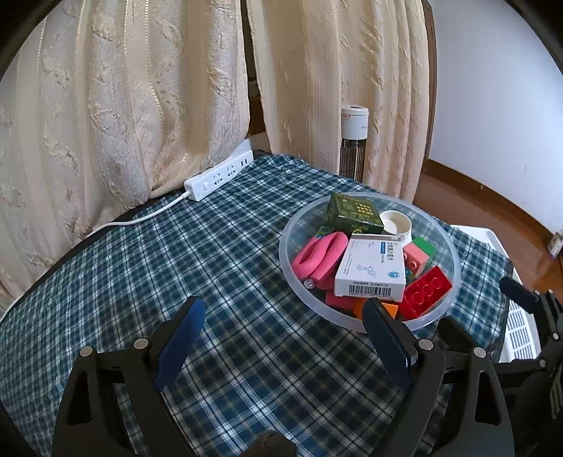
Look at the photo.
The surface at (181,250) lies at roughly 30.6 cm from the camera.
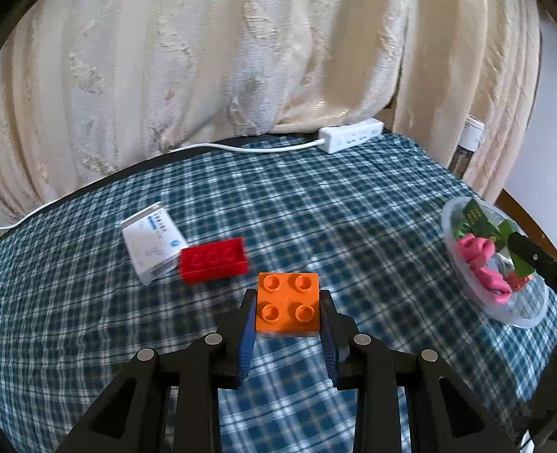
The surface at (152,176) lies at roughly 35.9 cm from the camera.
